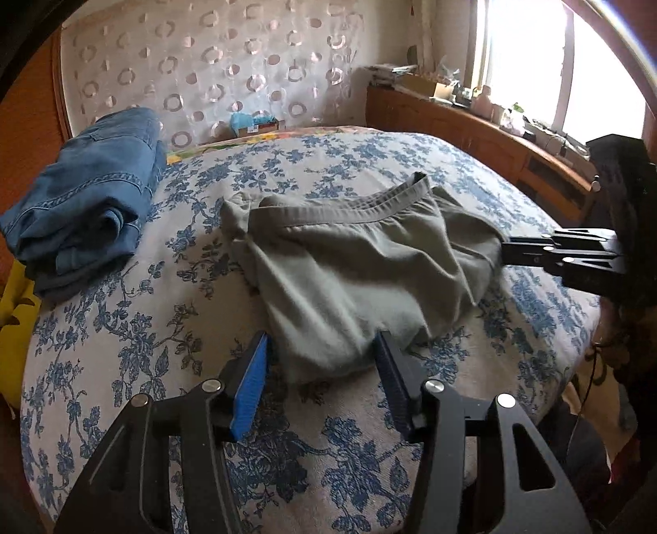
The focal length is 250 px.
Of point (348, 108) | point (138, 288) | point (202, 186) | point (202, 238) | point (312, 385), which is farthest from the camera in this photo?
point (348, 108)

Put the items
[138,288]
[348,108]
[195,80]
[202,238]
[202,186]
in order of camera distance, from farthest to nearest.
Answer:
[348,108]
[195,80]
[202,186]
[202,238]
[138,288]

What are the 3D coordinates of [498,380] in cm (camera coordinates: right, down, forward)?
(10.6, 6.2, 11.6)

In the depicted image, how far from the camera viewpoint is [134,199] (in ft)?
0.53

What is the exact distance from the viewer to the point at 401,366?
8.7cm

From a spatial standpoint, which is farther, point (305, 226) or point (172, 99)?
point (172, 99)

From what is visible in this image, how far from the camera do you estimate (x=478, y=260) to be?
0.16 m

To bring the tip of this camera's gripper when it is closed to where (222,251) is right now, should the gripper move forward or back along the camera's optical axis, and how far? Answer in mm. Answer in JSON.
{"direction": "forward", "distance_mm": 52}

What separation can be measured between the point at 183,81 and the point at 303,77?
0.88 meters

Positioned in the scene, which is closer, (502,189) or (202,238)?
(202,238)

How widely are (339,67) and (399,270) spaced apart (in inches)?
81.78

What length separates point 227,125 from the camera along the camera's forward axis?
5.002 feet

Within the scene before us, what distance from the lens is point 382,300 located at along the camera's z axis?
130 mm

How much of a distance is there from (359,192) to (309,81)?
6.078ft

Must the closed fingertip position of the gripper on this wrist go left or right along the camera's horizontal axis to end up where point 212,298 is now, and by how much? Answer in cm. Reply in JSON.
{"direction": "left", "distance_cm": 7.0}

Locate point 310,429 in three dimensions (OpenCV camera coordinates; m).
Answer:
(-0.005, 0.072, 0.103)

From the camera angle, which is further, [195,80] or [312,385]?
[195,80]

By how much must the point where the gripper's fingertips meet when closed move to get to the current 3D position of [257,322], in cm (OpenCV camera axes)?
(-3.7, -0.8, 1.2)

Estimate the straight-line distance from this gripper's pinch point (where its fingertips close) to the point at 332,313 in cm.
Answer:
2.2

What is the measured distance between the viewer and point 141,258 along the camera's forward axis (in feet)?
0.57

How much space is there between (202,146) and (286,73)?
3.222 ft

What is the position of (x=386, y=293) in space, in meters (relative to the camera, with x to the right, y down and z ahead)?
(0.035, 0.009, 0.134)

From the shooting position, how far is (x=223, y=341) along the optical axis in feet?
0.43

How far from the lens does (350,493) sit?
81mm

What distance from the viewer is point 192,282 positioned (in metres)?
0.16

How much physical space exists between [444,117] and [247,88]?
1349 mm
